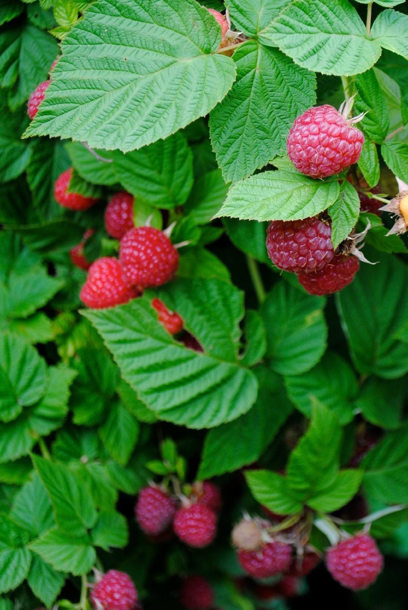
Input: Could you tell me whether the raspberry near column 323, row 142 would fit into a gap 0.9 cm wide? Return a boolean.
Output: False
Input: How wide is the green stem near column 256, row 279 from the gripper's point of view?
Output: Around 0.4 cm across.
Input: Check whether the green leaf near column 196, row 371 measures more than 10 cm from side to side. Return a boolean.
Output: False
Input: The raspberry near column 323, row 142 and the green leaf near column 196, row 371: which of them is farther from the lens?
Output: The green leaf is farther.
